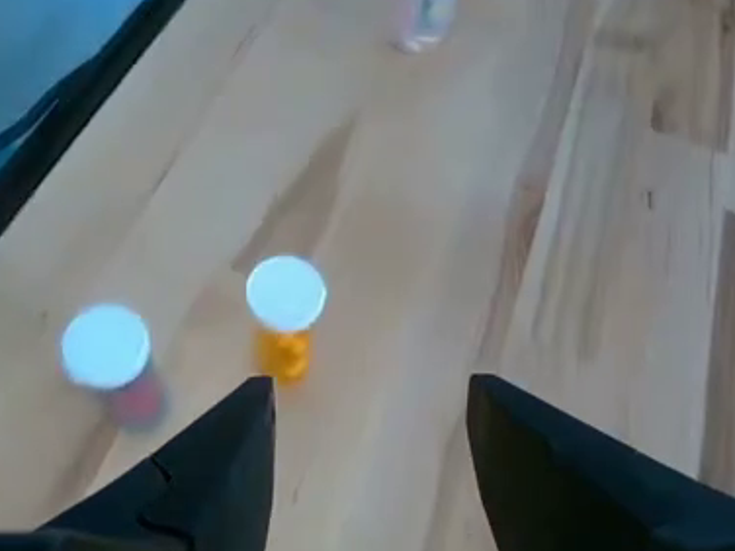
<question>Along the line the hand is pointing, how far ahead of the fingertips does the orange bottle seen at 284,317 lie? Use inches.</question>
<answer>3.8 inches.</answer>
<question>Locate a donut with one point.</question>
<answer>Not in frame.</answer>
